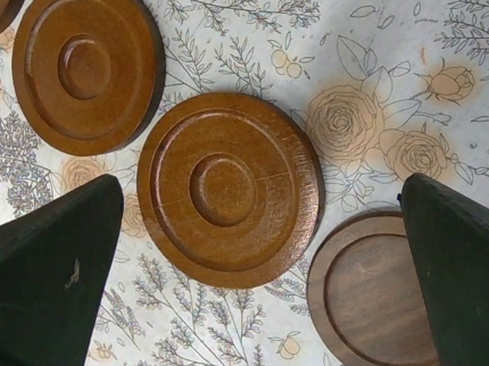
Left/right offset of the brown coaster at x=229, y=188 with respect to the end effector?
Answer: Left by 0.7 inches
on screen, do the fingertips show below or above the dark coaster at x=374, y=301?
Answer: Above
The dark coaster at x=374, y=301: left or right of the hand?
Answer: Right
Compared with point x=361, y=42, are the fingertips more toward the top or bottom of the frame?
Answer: Bottom
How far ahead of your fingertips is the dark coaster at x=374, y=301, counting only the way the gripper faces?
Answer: 0.3 inches
